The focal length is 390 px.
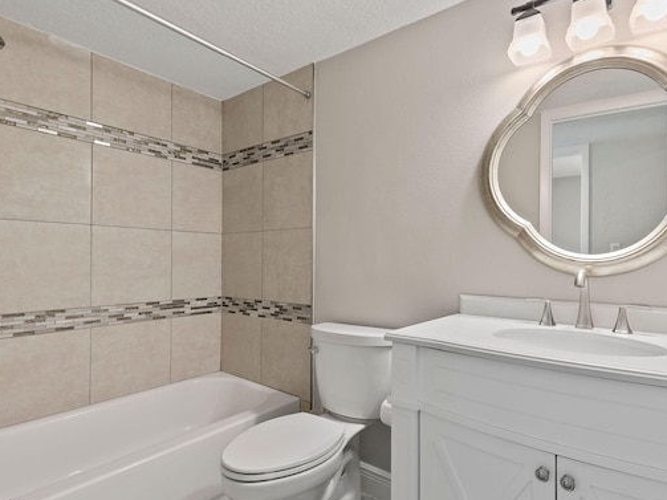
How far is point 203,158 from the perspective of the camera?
2592mm

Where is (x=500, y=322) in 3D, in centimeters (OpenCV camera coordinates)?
(60, 26, 139)

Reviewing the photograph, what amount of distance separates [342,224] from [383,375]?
778 millimetres

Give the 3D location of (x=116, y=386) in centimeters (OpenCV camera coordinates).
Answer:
(-118, 74, 217)

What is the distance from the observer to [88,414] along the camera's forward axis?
6.53 ft

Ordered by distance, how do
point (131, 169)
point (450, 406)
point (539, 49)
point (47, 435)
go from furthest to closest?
point (131, 169) > point (47, 435) > point (539, 49) > point (450, 406)

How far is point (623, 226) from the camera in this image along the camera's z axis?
126cm

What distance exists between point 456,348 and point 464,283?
1.93ft

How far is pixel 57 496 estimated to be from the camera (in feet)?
4.32

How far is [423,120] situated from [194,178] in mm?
1523

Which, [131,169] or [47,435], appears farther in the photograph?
[131,169]

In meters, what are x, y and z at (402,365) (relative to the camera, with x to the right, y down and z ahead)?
(0.21, 0.35, 1.20)

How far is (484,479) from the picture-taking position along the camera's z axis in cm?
105

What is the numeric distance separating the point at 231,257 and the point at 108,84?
3.88ft

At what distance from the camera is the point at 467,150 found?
160 centimetres

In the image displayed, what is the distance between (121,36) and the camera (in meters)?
1.93

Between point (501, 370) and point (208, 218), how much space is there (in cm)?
211

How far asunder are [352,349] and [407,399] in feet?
1.68

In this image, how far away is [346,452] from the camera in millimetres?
1622

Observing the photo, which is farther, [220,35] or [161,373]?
[161,373]

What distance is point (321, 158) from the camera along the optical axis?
83.6 inches

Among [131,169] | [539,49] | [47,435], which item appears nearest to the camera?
[539,49]

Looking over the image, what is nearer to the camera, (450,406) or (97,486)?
(450,406)
